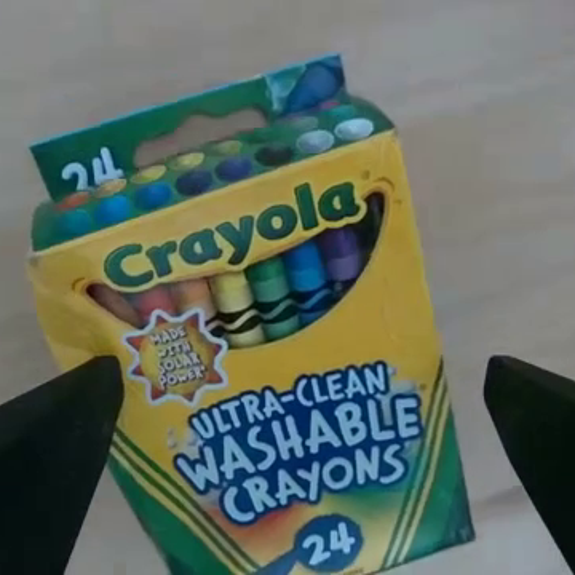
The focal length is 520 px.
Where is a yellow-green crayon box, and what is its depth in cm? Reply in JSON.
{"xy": [227, 265], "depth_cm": 9.6}
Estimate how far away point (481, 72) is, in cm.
12.5
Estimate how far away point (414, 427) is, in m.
0.11
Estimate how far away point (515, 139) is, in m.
0.13
